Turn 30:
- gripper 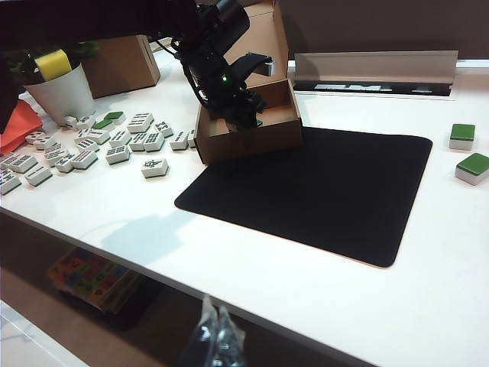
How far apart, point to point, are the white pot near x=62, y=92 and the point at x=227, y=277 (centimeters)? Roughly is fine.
74

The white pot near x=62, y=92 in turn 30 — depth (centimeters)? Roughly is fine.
91

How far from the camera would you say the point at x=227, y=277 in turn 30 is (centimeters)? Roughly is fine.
46

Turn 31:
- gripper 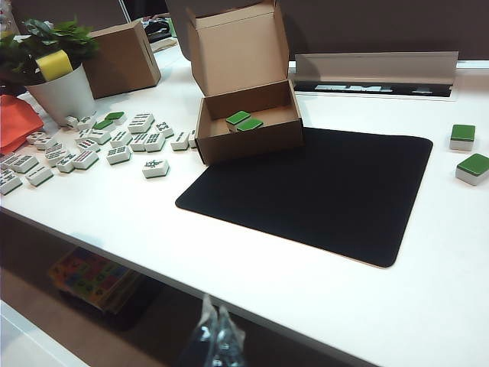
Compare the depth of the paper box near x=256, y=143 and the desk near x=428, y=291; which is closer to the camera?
desk

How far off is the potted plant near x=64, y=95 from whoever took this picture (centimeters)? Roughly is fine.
92

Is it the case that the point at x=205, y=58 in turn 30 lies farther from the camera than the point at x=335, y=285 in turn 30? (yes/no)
yes

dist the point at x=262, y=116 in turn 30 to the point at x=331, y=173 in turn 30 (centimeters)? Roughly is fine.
27

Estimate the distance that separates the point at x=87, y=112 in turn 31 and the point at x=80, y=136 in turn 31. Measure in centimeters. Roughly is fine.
15

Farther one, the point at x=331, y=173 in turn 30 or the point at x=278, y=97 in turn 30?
point at x=278, y=97 in turn 30

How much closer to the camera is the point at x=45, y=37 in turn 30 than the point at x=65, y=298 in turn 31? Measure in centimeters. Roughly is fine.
107

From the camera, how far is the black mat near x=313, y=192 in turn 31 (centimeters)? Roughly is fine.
55

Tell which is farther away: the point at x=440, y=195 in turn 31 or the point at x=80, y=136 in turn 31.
point at x=80, y=136 in turn 31

